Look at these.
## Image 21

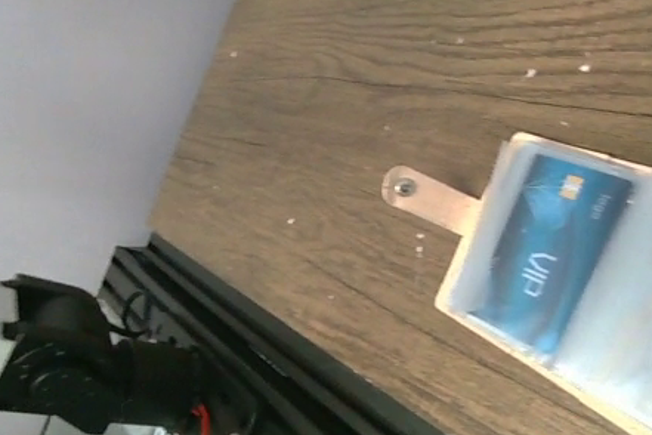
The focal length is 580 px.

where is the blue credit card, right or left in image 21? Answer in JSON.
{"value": "right"}

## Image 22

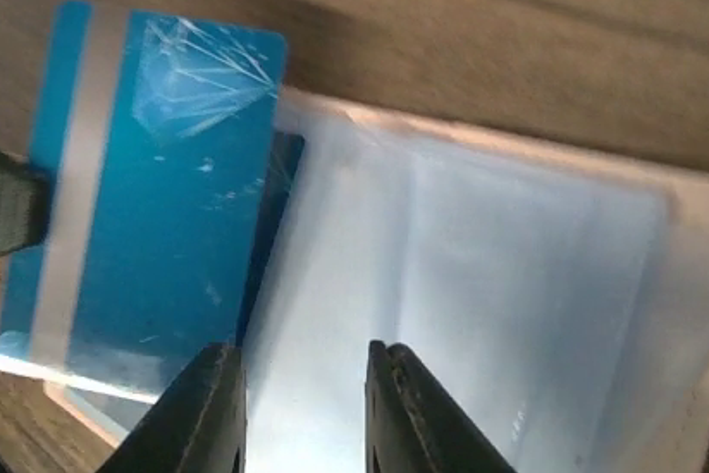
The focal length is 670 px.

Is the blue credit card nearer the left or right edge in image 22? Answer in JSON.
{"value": "left"}

